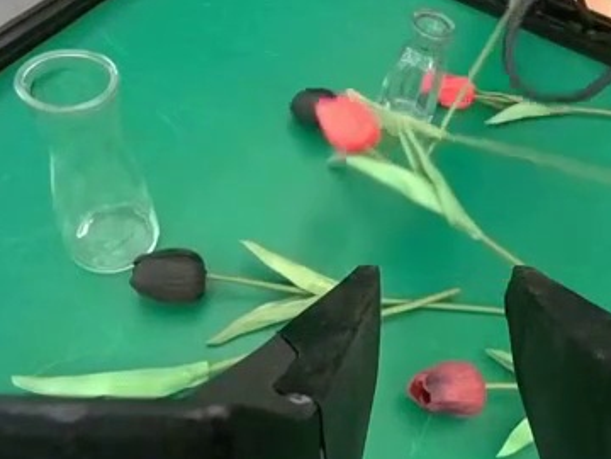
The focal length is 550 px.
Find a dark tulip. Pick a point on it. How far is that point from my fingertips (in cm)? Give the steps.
Where the fingertips would meet: at (429, 292), depth ≈ 11.0 cm
Dark tulip: at (167, 272), depth ≈ 33.5 cm
Forward = object depth - fingertip depth = 33.5 - 11.0 = 22.5 cm
Right of the fingertips ≈ -13.9 cm
Down from the fingertips ≈ 2.8 cm
Straight-line distance = √(forward² + right² + down²) = √(22.5² + (-13.9)² + 2.8²) = 26.6 cm
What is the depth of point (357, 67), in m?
0.54
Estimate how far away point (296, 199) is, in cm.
42.7
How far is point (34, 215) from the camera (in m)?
0.37
